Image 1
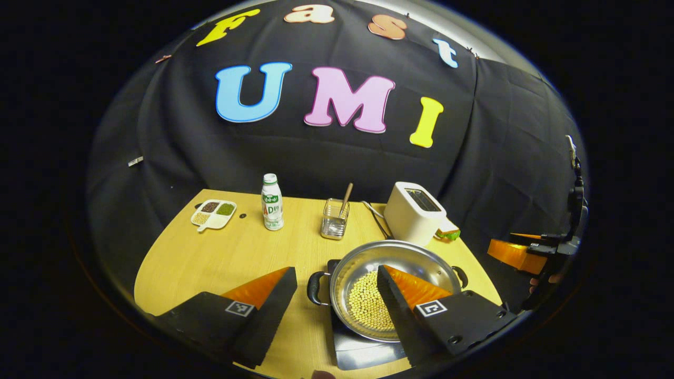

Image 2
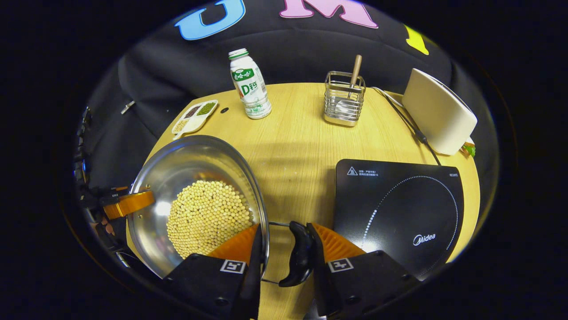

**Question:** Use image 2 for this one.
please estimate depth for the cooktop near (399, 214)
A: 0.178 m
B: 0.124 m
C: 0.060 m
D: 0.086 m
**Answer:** B

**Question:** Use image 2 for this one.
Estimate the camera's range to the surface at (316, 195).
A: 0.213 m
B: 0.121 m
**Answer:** A

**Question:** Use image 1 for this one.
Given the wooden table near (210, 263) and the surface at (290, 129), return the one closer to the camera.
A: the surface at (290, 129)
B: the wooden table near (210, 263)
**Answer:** B

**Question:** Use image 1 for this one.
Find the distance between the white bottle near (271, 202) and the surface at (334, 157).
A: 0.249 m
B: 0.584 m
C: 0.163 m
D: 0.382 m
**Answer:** D

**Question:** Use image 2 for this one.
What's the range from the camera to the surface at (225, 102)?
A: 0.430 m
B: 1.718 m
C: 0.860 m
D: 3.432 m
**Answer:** A

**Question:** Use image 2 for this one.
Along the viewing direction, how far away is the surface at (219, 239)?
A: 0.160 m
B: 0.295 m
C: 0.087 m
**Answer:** A

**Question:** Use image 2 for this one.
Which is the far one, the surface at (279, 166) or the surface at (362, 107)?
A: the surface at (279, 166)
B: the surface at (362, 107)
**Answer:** B

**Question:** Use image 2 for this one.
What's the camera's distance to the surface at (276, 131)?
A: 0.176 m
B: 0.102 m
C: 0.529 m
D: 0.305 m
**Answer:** D

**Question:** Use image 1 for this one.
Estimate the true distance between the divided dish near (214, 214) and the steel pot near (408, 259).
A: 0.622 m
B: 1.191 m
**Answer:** A

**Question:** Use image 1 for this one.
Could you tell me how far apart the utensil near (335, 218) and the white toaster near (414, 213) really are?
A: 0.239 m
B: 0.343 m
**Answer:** A

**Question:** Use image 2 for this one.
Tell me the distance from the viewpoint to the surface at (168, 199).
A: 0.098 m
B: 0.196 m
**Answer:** B

